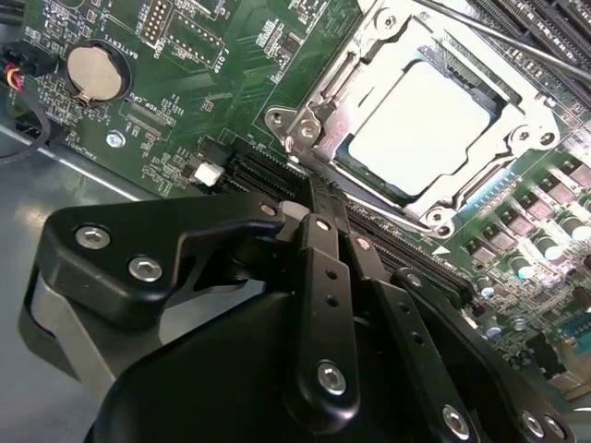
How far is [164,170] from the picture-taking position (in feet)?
0.533

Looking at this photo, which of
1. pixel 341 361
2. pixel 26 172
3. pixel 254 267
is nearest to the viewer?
pixel 341 361

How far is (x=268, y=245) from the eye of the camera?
0.355ft

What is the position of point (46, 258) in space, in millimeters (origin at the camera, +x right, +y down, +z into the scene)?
(-45, 7, 66)

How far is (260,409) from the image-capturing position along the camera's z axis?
2.35 inches

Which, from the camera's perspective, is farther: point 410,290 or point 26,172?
point 26,172

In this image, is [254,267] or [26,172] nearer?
[254,267]

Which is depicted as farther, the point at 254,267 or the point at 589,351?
the point at 589,351

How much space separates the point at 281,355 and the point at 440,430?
31 mm

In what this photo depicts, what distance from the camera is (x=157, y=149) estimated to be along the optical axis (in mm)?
157

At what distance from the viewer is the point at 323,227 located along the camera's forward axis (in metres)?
0.120

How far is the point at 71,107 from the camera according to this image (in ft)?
0.488

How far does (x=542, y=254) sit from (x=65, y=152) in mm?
219

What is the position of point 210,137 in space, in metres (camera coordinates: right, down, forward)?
(-0.035, -0.035, 0.153)

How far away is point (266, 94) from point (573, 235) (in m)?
0.147

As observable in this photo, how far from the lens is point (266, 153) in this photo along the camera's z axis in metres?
0.156

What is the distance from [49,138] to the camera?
0.144m

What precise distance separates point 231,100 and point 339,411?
0.120 m

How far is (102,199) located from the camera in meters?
0.156

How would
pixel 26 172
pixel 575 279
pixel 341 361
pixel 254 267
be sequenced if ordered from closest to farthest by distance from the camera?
pixel 341 361 → pixel 254 267 → pixel 26 172 → pixel 575 279

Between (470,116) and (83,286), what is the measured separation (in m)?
0.136

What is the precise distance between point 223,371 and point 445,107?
120 mm

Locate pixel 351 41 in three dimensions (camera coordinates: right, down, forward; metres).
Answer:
(0.020, -0.061, 0.126)
